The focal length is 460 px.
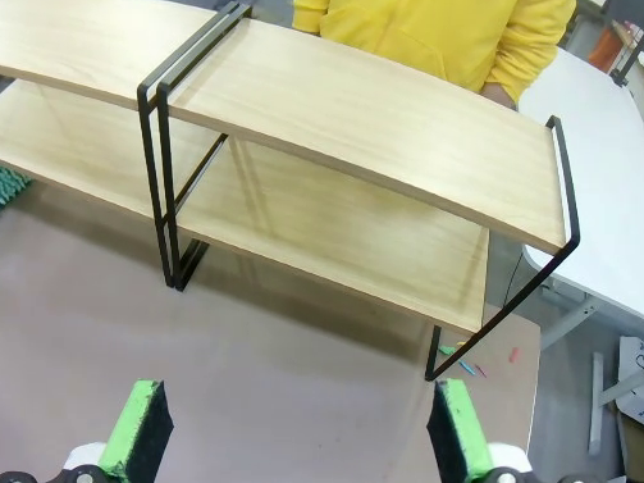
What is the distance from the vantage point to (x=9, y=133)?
1.870ft

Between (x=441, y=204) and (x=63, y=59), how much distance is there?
0.411 meters

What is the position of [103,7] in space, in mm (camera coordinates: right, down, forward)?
(-269, -300, 483)

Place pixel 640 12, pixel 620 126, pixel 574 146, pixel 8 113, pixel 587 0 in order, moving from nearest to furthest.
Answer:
pixel 8 113, pixel 574 146, pixel 620 126, pixel 640 12, pixel 587 0

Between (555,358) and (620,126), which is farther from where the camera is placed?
(555,358)

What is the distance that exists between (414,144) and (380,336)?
0.347 metres

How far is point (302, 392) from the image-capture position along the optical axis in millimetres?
606

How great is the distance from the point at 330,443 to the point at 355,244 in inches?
10.45

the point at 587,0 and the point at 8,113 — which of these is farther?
the point at 587,0

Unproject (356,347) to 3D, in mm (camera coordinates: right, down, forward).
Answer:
(51, 154, 660)

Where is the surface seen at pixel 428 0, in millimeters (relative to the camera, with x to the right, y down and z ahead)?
(161, -357, 609)

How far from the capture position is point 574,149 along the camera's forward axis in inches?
42.92

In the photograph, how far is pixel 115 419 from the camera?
20.83 inches

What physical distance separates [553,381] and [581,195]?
0.914m

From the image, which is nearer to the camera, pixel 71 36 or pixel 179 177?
pixel 71 36

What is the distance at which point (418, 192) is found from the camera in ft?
1.284

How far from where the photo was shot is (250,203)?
0.573 metres

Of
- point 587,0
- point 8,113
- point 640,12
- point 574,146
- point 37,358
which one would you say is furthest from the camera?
point 587,0

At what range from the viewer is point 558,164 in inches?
17.87

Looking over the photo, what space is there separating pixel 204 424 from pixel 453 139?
45.7 centimetres

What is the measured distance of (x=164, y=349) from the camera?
601 millimetres

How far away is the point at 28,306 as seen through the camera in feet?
1.925

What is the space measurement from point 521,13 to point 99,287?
0.767 meters
